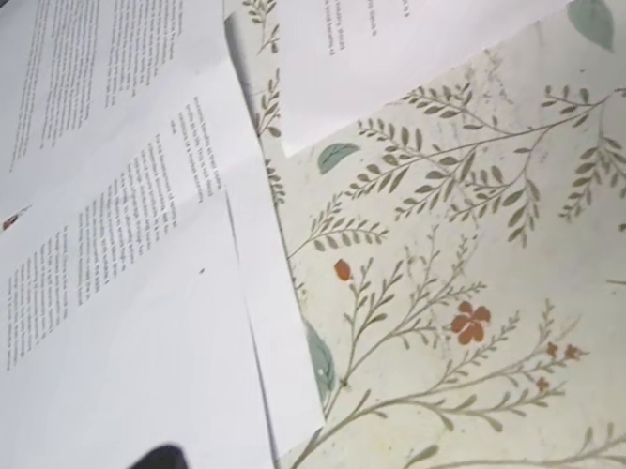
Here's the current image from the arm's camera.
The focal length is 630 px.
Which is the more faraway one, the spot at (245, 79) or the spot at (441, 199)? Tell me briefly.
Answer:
the spot at (245, 79)
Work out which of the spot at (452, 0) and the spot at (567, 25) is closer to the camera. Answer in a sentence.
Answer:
The spot at (567, 25) is nearer the lens.
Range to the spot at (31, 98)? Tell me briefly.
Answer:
50.0 cm or so.
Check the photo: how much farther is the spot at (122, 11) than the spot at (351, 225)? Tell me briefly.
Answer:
18.0 cm, approximately.
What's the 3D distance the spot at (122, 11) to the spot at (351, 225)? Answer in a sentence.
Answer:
I get 26.1 cm.
